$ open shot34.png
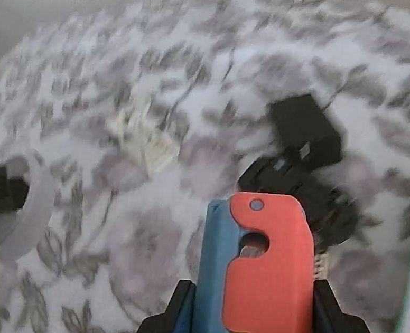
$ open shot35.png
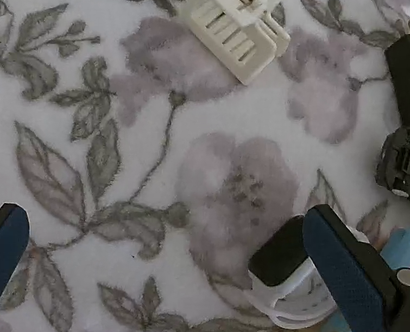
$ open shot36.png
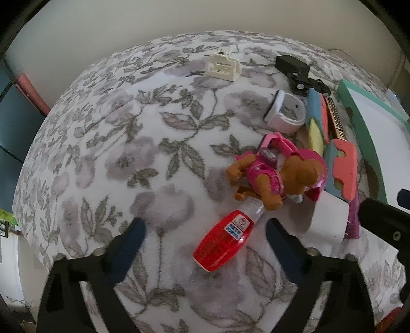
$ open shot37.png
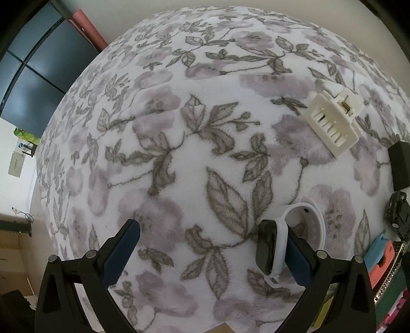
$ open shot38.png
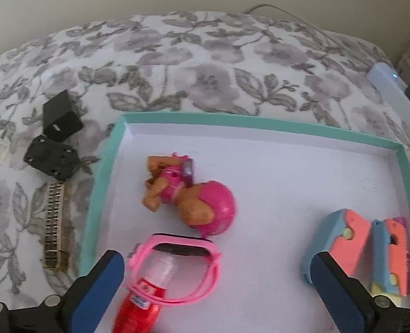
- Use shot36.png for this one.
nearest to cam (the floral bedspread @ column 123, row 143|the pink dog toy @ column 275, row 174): pink dog toy
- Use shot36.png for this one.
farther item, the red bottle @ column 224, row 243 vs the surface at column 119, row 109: surface at column 119, row 109
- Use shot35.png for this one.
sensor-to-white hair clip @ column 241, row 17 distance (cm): 12.6
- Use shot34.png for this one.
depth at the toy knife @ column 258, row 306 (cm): 9.5
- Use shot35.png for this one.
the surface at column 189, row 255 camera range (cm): 15.8
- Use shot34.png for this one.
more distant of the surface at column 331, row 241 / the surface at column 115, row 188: surface at column 115, row 188
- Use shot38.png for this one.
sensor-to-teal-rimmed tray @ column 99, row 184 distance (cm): 16.9
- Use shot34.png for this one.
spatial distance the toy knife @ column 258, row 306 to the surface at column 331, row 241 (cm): 8.4
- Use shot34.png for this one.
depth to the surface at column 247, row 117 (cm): 26.7
